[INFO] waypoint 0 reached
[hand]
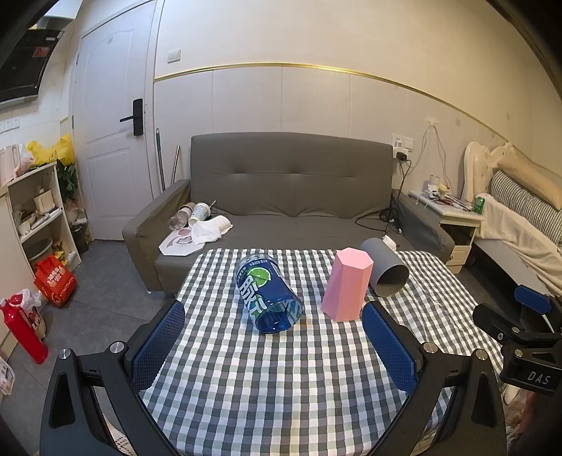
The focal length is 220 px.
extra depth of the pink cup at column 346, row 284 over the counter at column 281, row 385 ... 6.2 cm
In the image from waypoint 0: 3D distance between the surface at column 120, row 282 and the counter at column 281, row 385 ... 127.4 cm
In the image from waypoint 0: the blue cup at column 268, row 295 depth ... 25.6 cm
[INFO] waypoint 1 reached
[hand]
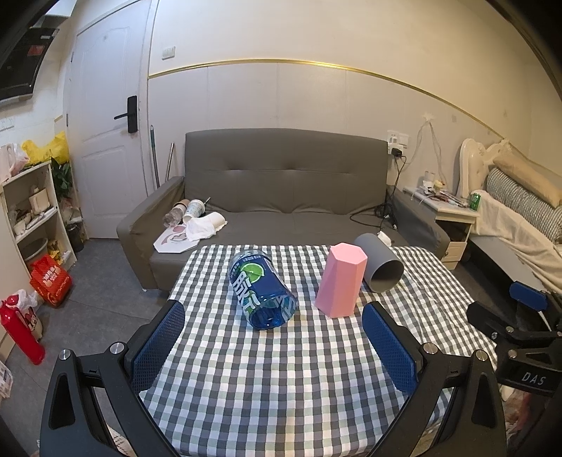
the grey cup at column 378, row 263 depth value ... 31.2 cm
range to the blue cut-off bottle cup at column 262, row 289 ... 25.7 cm
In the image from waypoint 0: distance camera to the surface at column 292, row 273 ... 39.3 cm
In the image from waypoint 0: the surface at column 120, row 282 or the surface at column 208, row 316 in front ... the surface at column 208, row 316
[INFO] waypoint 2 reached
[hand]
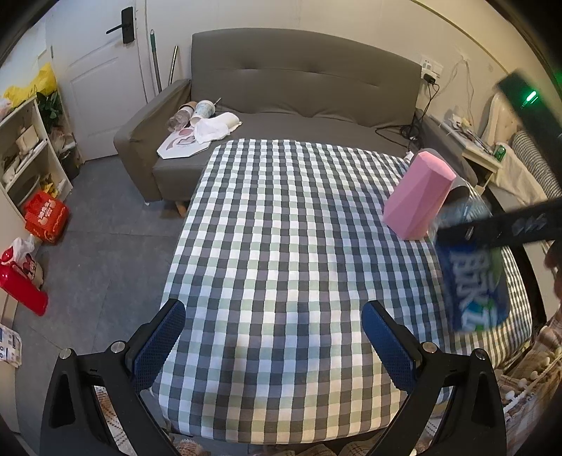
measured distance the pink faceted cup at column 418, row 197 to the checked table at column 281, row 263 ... 16.0 cm
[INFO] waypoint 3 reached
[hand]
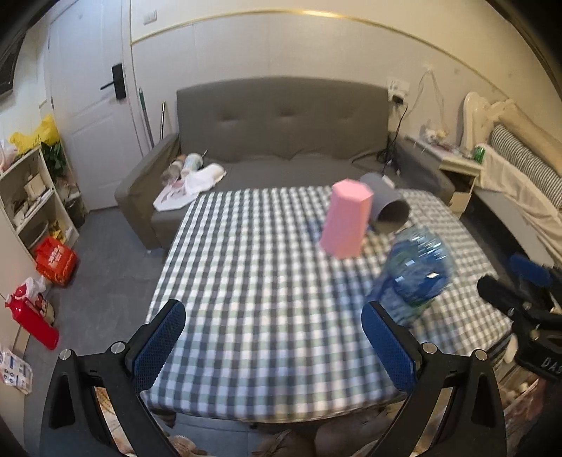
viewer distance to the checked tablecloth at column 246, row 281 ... 27.1 cm
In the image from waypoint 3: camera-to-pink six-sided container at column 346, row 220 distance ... 25.7 cm
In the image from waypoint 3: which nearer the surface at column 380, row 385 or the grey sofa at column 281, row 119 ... the surface at column 380, row 385
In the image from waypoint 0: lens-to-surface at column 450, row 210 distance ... 92.3 cm
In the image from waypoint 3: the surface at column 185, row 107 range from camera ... 91.3 cm
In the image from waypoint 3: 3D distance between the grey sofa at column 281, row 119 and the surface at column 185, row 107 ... 51.4 cm
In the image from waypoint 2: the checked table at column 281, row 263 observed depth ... 19.8 cm
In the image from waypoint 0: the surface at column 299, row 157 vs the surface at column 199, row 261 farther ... the surface at column 299, row 157
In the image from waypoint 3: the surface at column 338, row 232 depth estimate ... 27.4 cm
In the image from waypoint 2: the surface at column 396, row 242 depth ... 22.3 cm
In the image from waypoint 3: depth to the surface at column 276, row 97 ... 90.8 cm
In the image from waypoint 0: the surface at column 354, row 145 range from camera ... 103.2 cm
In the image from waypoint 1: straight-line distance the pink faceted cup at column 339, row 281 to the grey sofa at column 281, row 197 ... 91.3 cm
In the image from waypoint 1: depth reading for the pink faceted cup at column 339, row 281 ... 26.7 cm
